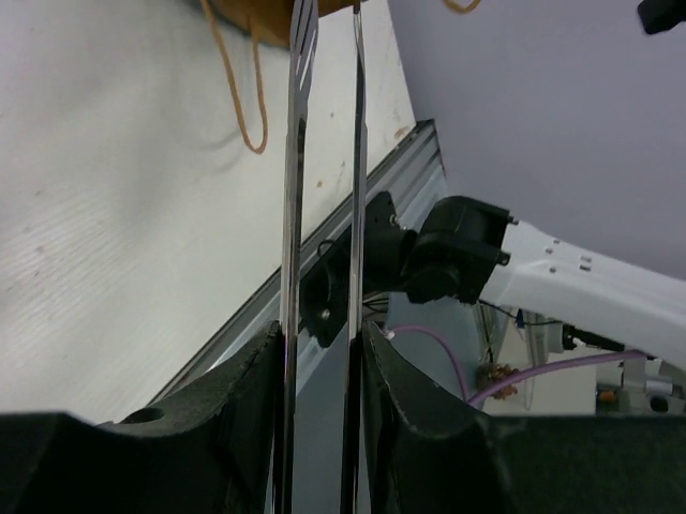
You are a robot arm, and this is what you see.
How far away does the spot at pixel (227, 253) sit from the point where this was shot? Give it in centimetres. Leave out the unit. 30.7
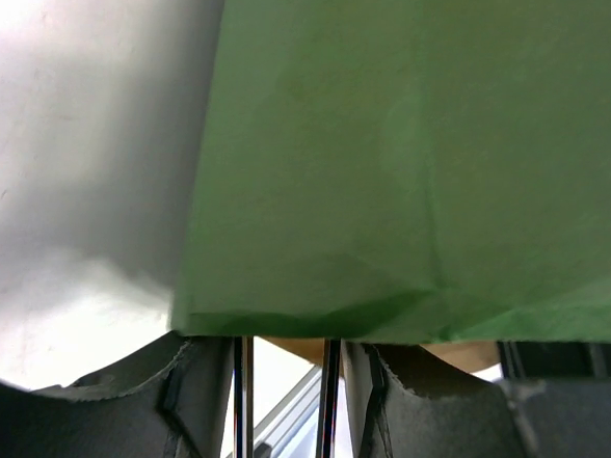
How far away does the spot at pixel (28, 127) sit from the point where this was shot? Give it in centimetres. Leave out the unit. 13.7
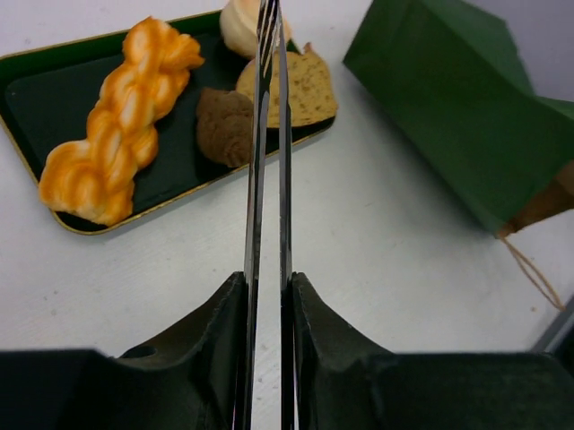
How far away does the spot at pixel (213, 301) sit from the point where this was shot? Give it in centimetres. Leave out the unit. 10.8
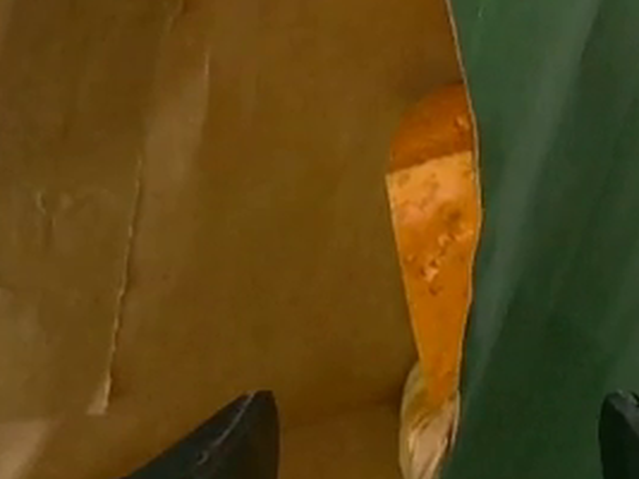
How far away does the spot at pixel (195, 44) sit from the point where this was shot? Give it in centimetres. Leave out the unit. 24.7
